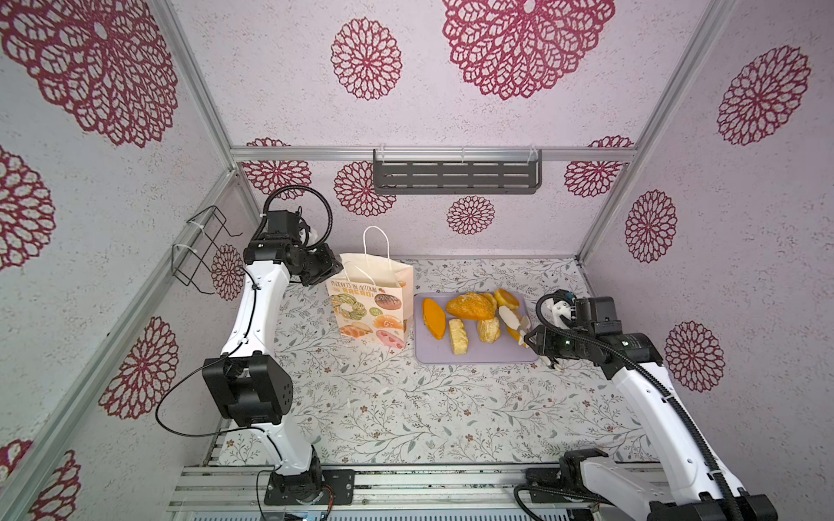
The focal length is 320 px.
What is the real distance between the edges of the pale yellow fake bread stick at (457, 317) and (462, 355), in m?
0.112
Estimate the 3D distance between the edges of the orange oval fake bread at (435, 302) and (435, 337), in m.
0.111
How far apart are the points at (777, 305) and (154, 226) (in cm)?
125.9
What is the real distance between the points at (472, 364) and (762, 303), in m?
0.638
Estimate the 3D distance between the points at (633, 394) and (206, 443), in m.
0.987
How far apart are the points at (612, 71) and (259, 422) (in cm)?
109.7
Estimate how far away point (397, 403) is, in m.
0.886
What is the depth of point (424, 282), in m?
1.165
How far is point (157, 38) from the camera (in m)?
0.703
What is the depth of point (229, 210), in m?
0.942
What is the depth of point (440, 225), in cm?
118.3
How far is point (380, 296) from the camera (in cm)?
83.8
